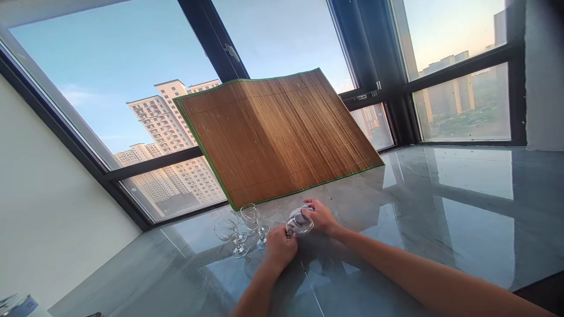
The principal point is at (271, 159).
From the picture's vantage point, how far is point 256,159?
701 mm

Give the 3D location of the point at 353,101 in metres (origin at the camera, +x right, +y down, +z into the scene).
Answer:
(0.479, -0.448, 0.796)

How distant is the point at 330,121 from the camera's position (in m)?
0.748

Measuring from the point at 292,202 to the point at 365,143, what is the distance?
1.910 ft

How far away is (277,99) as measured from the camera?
737mm

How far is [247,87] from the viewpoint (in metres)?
0.698

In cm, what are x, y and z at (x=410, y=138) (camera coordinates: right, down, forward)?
(91.5, -17.9, 89.7)

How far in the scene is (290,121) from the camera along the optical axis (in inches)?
28.53

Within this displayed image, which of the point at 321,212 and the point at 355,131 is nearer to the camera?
the point at 321,212

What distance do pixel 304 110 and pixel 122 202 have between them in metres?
1.252

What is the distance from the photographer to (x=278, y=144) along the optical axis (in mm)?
689

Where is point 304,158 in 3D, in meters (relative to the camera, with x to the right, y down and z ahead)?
(0.178, -0.004, 0.712)

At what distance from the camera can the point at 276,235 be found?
0.354 m

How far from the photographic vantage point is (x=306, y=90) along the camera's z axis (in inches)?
30.06

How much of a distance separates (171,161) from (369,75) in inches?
51.46

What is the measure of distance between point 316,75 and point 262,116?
0.473 meters

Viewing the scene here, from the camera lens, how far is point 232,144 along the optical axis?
702mm

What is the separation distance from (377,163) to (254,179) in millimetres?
668

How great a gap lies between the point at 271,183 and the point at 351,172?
1.413 ft
